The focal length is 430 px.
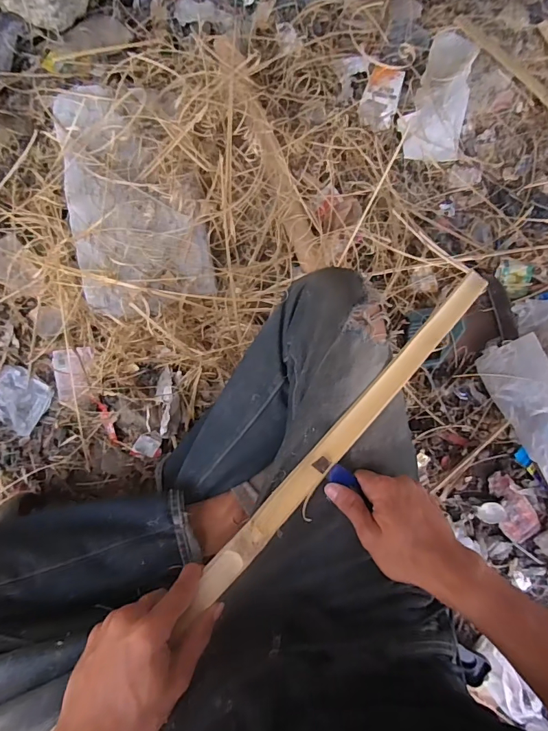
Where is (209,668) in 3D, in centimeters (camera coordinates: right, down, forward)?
(-5.5, 25.8, 36.3)

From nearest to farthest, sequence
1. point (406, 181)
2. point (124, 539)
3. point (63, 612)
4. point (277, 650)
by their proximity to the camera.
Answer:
point (277, 650), point (63, 612), point (124, 539), point (406, 181)

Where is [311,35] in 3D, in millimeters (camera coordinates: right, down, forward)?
(70, -615, 793)

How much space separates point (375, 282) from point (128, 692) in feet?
2.183

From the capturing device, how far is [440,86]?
0.775 meters

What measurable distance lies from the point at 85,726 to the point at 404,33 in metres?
1.078

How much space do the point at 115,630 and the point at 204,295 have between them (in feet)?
1.542

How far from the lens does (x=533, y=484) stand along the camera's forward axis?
0.721 metres

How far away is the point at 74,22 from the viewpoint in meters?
0.765

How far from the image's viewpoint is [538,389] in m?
0.715

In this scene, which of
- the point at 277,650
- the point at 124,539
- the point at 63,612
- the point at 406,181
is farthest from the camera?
the point at 406,181

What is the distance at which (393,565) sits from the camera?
387 millimetres

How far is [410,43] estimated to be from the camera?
0.790m

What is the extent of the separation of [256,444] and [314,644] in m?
0.243

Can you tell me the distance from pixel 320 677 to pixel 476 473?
0.461 meters

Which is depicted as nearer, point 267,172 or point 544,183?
point 267,172

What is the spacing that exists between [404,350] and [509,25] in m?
0.771

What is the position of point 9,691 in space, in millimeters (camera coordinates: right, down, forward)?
(-261, 322, 421)

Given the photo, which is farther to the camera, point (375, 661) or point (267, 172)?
point (267, 172)

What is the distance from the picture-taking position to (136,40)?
74.0 cm

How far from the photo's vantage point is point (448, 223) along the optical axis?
0.787 metres

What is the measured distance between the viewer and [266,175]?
675 millimetres

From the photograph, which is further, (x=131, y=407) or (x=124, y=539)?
(x=131, y=407)
